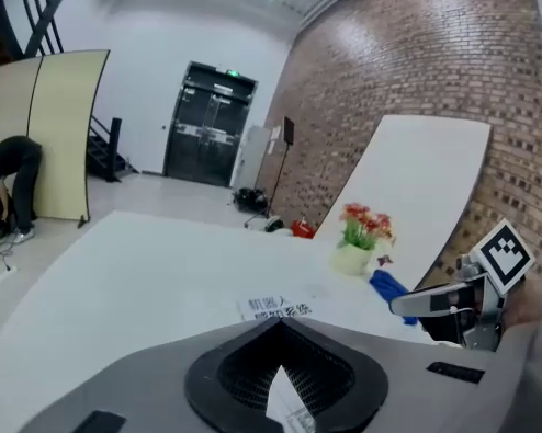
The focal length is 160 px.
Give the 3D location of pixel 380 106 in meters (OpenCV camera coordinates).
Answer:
(1.039, -1.105, 1.309)

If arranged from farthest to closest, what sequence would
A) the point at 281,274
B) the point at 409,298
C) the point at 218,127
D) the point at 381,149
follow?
the point at 218,127
the point at 381,149
the point at 281,274
the point at 409,298

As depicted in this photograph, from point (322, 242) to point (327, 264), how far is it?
0.157 metres

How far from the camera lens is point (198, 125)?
4191mm

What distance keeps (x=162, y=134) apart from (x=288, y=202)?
393.7 cm

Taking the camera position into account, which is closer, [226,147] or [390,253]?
[390,253]

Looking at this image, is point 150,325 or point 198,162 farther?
point 198,162

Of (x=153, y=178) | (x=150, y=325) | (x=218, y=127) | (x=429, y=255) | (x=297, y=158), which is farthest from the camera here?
(x=218, y=127)

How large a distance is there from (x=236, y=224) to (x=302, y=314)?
2429 mm

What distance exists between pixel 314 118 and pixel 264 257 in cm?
261.5

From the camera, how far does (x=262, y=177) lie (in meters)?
3.959

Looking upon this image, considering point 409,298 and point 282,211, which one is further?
point 282,211

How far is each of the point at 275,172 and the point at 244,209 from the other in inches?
38.74

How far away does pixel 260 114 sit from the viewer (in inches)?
180.60

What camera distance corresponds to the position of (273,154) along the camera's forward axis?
11.739 ft

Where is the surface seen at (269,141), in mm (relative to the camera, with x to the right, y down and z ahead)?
(-48, -1847, 3982)

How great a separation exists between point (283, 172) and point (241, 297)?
2896 mm

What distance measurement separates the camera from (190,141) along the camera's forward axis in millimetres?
4266

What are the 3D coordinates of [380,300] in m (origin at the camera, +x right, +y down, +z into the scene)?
(0.262, 0.197, 0.319)

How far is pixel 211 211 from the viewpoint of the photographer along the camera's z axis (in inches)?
111.19

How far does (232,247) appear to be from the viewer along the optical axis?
37.3 centimetres

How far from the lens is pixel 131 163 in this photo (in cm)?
376.8

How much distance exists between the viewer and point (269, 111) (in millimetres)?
4504
